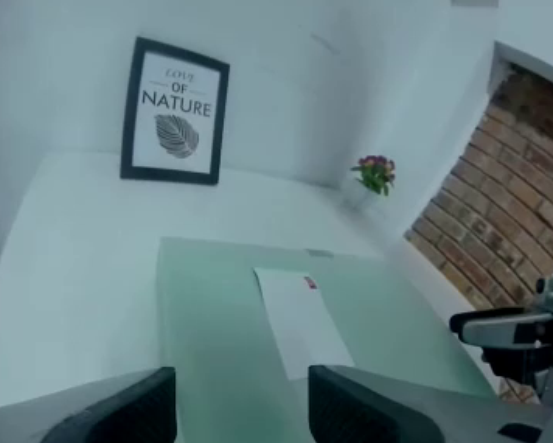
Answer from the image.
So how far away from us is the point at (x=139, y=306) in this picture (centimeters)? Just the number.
15.4
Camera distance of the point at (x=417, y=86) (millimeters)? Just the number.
623
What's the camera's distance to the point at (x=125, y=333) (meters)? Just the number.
0.131
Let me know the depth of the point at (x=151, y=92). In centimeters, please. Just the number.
28.3
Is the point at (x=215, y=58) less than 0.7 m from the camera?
yes
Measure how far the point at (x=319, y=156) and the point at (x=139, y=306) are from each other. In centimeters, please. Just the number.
54.5
